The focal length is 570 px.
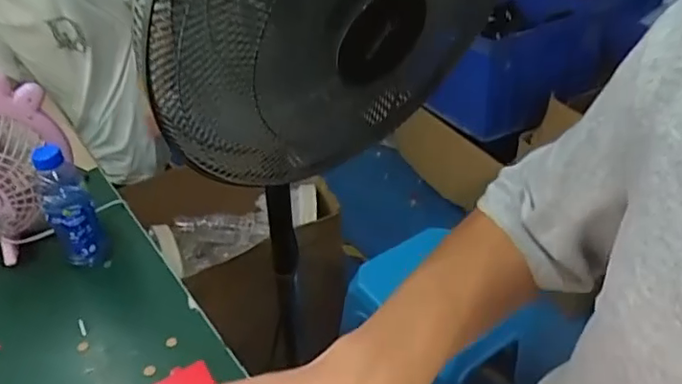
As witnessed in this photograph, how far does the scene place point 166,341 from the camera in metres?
0.798

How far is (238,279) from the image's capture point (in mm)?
1159

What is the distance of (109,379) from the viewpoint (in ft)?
2.472

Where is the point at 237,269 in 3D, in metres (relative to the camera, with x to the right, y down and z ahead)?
(-0.211, 0.157, 1.150)

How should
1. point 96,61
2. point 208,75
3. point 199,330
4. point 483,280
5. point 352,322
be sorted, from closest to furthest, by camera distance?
point 483,280
point 208,75
point 199,330
point 352,322
point 96,61

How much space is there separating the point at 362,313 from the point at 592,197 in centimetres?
95.8

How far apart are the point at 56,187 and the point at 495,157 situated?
4.545 feet

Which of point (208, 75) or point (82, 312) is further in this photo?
point (82, 312)

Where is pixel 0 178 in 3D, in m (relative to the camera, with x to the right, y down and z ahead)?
(-0.507, -0.020, 0.827)

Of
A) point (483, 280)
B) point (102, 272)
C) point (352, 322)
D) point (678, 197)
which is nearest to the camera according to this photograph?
point (678, 197)

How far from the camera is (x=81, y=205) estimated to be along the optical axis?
85.9 cm

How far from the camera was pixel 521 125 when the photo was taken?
69.08 inches

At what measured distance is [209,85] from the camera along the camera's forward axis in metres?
0.611

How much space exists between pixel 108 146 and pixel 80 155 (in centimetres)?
23.2

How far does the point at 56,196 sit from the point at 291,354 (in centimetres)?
60.9

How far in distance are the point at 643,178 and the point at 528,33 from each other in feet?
4.571

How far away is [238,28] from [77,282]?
0.529 m

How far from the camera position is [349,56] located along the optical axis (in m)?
0.572

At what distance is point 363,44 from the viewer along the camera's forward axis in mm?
568

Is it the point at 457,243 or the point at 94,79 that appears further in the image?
the point at 94,79

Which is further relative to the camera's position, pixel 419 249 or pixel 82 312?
pixel 419 249

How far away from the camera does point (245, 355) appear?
1.188 metres

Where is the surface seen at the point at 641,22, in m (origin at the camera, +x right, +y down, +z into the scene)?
(0.913, -0.517, 1.749)
